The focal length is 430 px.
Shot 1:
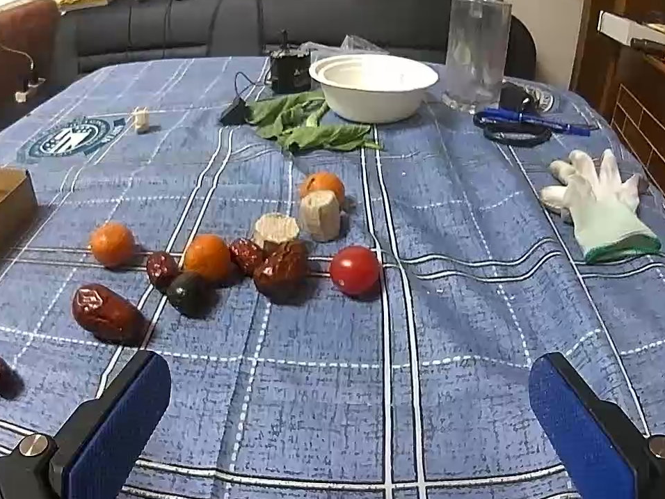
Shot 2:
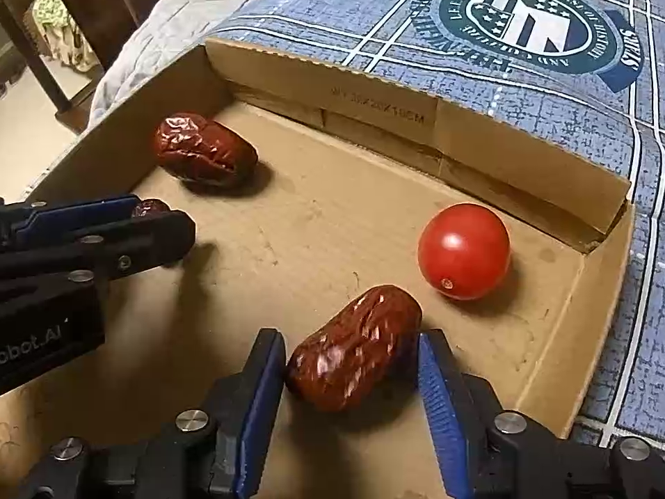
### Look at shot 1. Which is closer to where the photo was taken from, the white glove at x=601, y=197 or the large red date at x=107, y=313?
The large red date.

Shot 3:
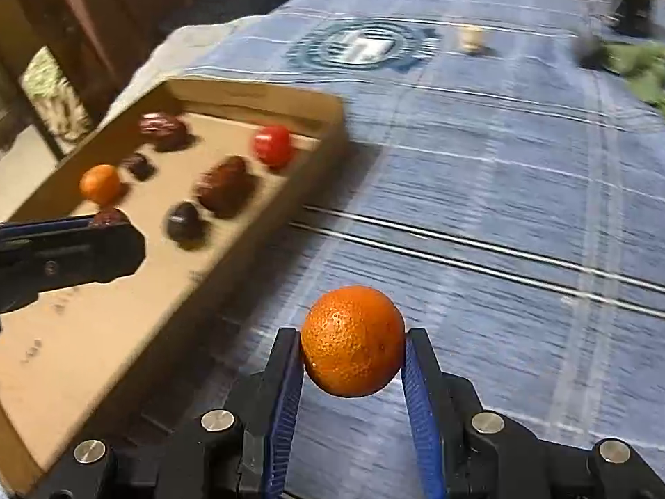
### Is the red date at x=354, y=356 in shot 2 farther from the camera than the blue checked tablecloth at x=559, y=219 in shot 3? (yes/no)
No.

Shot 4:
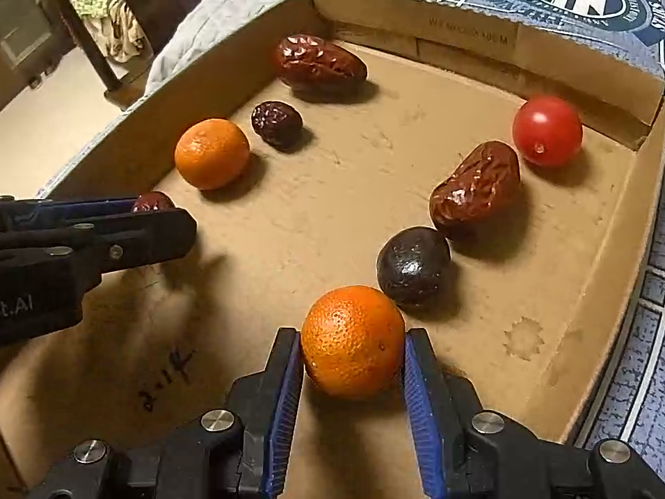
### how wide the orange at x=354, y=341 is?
2.8 cm.

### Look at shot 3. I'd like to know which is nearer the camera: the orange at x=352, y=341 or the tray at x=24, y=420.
The orange.

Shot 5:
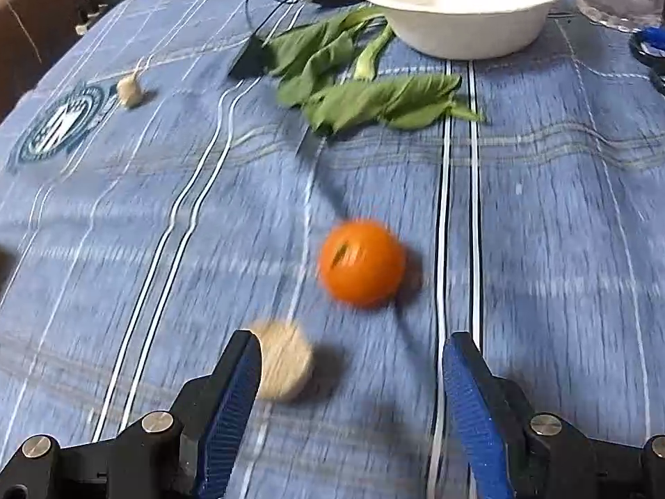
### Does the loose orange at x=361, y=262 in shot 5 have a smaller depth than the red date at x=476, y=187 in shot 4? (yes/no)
No.

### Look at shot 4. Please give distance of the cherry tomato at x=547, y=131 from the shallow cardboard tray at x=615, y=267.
5.7 cm.

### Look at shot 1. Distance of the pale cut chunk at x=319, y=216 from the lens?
28.8 cm.

